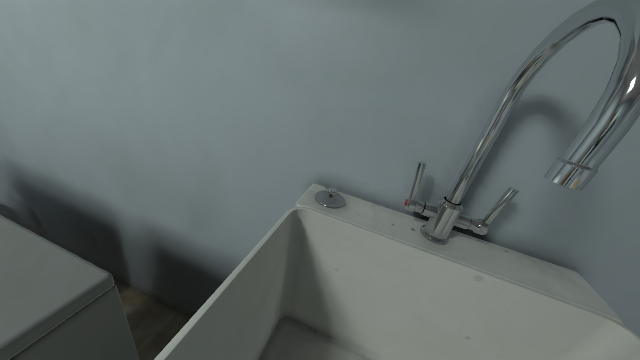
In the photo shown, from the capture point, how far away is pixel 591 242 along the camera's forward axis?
412 mm

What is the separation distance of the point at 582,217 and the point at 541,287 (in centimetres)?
15.3

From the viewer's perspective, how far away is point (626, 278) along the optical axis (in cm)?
41.6

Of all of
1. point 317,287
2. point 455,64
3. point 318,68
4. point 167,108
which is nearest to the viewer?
point 455,64

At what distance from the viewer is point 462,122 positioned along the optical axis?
0.406m

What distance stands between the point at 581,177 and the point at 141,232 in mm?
1172

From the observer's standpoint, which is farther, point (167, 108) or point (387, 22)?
point (167, 108)

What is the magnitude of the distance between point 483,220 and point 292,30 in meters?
0.505

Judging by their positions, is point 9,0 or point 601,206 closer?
point 601,206

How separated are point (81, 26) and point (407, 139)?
2.907 ft

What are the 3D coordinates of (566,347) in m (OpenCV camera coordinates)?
(0.410, 0.279, 0.374)

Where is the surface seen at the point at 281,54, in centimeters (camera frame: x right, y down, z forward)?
(-7.9, -25.8, 46.2)

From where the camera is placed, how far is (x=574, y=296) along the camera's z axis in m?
0.371

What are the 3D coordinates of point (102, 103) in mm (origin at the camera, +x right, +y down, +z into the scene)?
(-661, -233, 683)

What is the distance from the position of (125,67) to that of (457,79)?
799mm

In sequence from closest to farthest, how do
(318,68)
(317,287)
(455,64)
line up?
(455,64) → (318,68) → (317,287)

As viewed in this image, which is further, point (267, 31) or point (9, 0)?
point (9, 0)

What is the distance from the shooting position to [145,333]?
93.2cm

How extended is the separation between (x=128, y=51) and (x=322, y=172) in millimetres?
593

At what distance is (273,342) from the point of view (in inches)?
19.78

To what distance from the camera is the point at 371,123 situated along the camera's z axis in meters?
0.456

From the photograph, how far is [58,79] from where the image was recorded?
70.5 cm

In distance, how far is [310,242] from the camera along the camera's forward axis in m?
0.466
